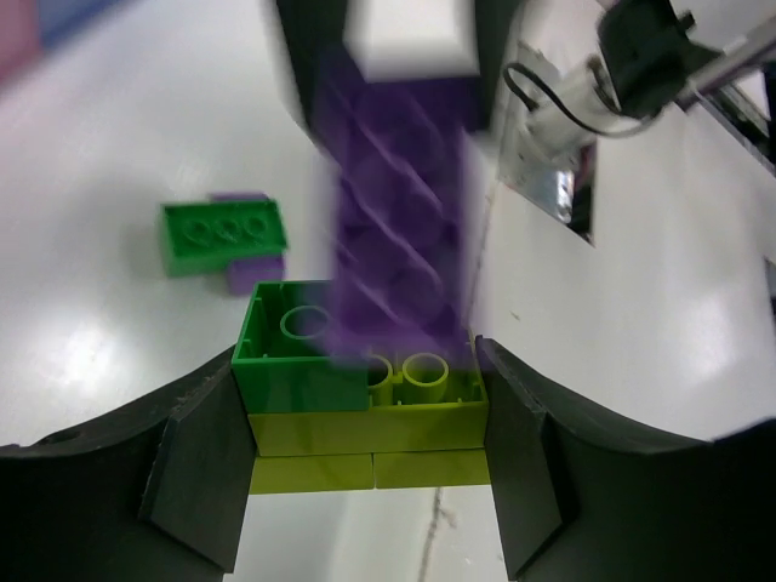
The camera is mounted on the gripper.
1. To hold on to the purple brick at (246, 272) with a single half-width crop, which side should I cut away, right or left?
right
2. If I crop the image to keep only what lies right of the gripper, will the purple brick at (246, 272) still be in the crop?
no
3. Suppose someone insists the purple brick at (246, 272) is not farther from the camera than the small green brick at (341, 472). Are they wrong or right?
wrong
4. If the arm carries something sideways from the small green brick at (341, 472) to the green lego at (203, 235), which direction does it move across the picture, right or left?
left
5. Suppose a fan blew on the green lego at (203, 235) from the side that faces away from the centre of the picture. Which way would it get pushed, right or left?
right
